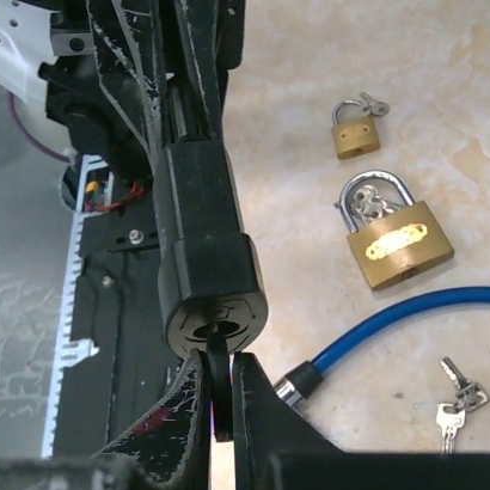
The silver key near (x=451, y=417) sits 0.352 meters from the camera.
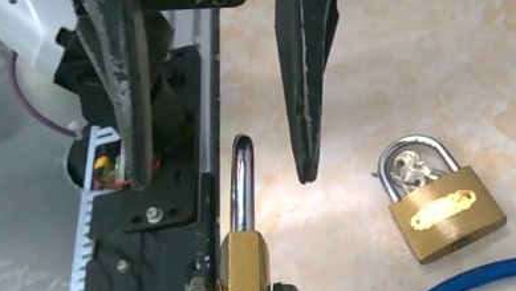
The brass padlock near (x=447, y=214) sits 0.402 meters from the camera.
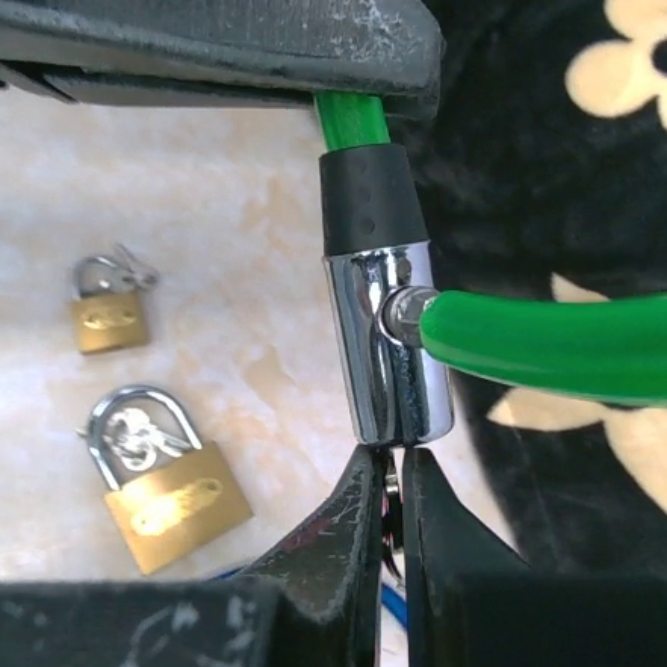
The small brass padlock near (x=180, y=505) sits 0.360 meters from the camera.
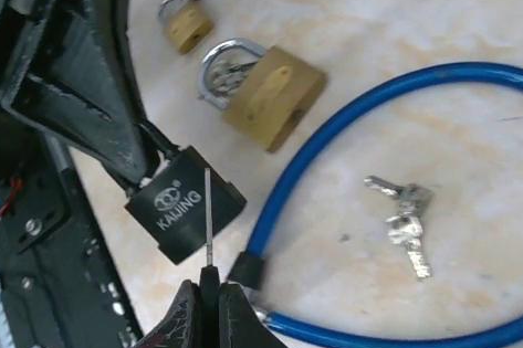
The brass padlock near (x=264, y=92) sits 0.339 meters from the camera.
